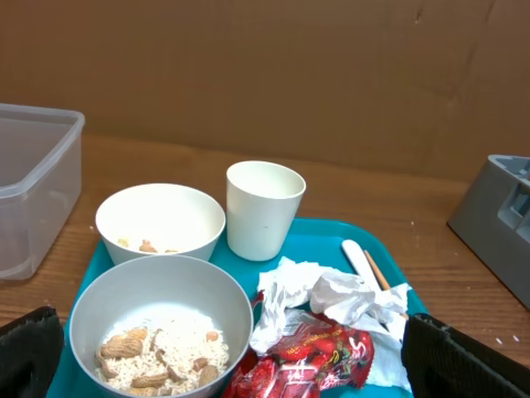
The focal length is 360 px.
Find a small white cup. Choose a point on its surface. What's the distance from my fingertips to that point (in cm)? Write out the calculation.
Where the fingertips would meet: pixel (230, 326), depth ≈ 9.5 cm
Small white cup: pixel (266, 186), depth ≈ 38.1 cm
Ahead = object depth − fingertip depth = 38.1 − 9.5 = 28.6 cm
Right of the fingertips ≈ 3.5 cm
Down from the fingertips ≈ -4.8 cm
Total distance = √(ahead² + right² + down²) = √(28.6² + 3.5² + (-4.8)²) = 29.2 cm
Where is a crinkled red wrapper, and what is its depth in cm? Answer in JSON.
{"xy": [319, 358], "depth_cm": 21.3}
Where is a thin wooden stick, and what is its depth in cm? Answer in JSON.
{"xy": [373, 265], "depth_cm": 38.1}
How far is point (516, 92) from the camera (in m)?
0.56
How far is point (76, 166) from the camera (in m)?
0.39
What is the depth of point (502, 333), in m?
0.33
